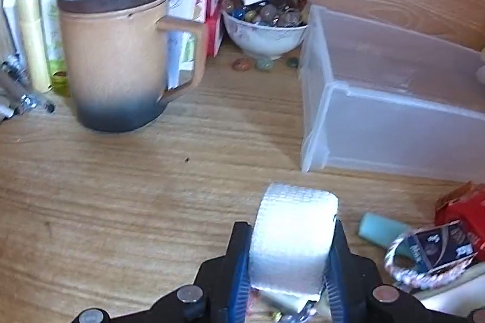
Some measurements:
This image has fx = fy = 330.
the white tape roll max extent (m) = 0.04
